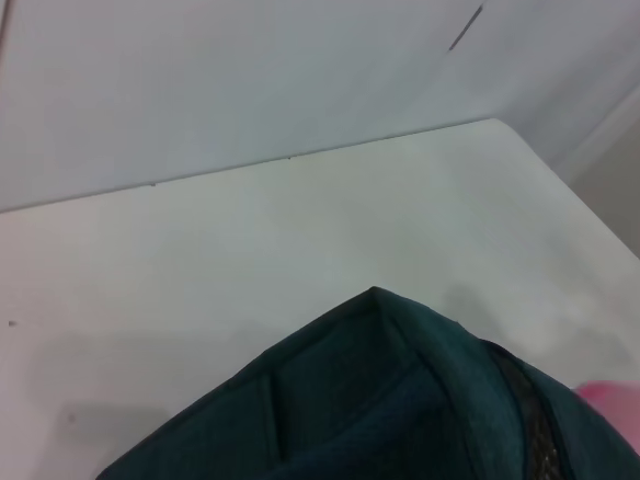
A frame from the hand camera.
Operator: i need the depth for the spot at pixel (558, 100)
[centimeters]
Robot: ~90.2 cm
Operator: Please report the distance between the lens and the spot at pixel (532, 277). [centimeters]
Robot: ~61.4 cm
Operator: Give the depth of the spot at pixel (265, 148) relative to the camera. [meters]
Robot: ~0.506 m
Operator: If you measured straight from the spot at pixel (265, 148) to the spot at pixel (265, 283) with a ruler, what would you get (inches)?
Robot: ~4.6 in
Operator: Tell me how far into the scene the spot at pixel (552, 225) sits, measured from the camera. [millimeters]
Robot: ~700 mm
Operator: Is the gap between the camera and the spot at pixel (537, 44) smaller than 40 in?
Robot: Yes
